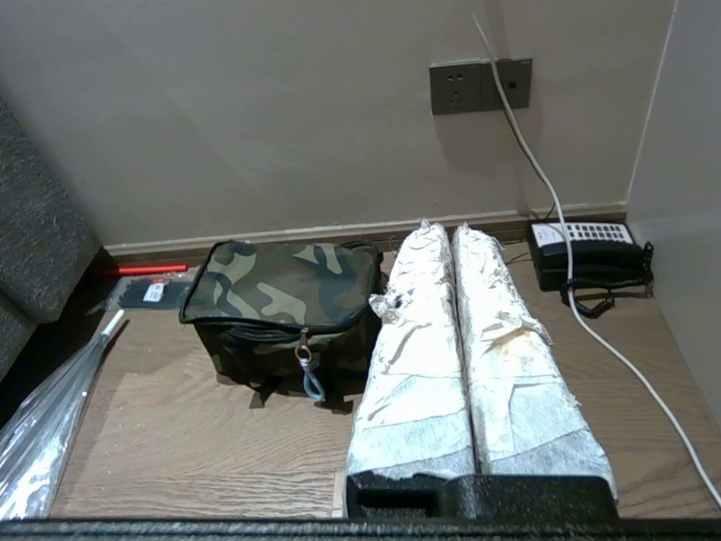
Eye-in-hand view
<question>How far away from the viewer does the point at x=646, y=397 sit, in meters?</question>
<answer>0.757 meters</answer>
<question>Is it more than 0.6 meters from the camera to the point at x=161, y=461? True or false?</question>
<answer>true</answer>
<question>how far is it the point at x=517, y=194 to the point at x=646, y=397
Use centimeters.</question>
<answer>45.8 centimeters</answer>
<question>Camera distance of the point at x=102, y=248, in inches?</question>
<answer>45.9 inches</answer>
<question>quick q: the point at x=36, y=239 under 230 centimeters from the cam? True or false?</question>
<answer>true</answer>
